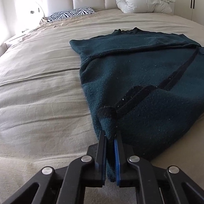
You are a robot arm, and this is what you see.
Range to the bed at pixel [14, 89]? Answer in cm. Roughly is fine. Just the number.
23
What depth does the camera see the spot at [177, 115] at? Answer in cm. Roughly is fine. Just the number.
15
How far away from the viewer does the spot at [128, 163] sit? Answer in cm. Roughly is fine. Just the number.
7
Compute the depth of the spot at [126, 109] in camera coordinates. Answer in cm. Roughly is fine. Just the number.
17
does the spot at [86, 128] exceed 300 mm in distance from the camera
no
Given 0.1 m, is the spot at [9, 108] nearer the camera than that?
no
